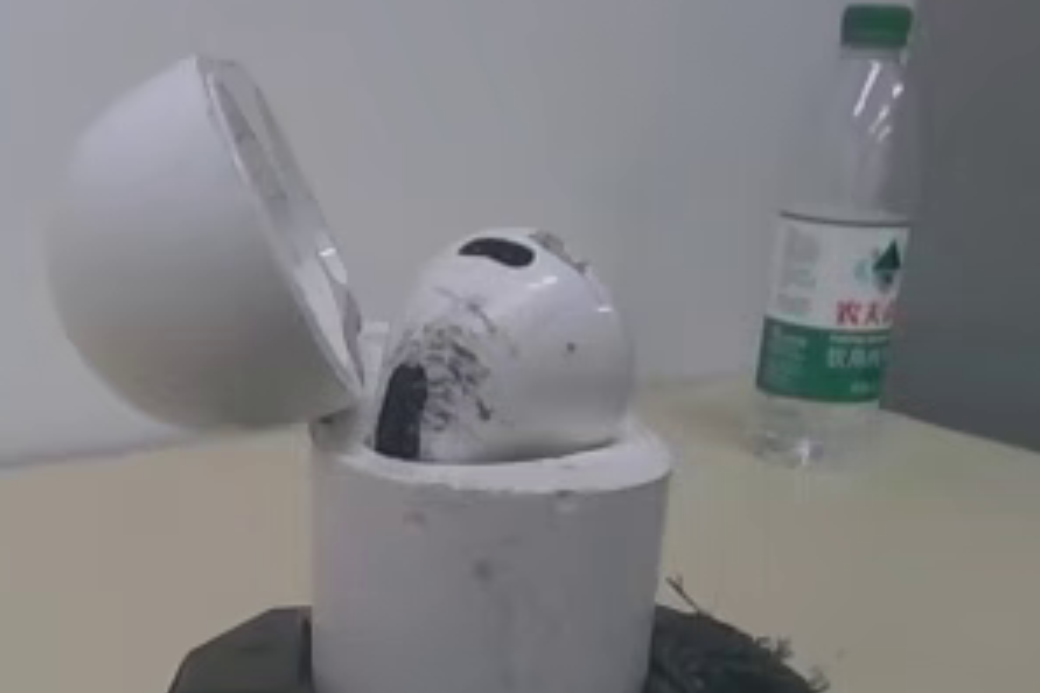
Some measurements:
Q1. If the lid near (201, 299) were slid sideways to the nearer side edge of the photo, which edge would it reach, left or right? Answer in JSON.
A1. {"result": "left"}

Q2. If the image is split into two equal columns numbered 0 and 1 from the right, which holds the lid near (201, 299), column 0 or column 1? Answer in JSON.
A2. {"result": "column 1"}

